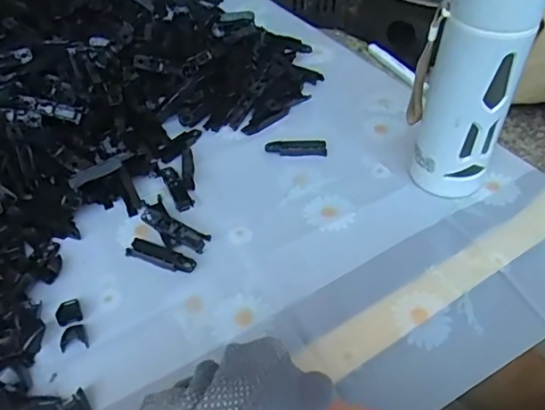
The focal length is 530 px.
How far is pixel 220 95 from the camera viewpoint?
24.11 inches

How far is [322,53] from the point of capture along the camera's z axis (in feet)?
2.284

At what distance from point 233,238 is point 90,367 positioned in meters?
0.159

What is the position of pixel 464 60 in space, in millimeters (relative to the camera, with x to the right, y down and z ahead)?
(155, -117, 428)

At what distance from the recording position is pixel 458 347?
16.35 inches

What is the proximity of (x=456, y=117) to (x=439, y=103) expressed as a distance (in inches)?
0.79

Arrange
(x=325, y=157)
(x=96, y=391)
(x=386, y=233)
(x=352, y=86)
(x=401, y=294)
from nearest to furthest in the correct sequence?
(x=96, y=391) < (x=401, y=294) < (x=386, y=233) < (x=325, y=157) < (x=352, y=86)

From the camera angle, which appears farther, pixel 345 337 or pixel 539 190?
pixel 539 190

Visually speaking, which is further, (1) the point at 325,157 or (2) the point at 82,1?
(2) the point at 82,1

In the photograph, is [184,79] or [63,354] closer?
[63,354]

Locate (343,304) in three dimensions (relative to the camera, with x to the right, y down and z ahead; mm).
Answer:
(56, 79, 423)

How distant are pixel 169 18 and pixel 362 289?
0.440m

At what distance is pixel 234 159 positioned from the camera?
0.548 m

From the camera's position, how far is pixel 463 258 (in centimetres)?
45.2

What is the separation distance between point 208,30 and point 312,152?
0.214 m

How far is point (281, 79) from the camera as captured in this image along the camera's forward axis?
2.049ft

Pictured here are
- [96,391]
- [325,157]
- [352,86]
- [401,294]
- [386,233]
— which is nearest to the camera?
[96,391]

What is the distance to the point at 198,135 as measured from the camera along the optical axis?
58.6 cm

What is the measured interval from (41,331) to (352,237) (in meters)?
0.268

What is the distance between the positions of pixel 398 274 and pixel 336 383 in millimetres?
109

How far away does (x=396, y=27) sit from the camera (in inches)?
34.20

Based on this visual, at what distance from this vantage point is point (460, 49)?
0.424 meters

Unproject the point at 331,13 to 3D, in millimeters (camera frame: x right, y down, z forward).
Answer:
(105, -339, 942)
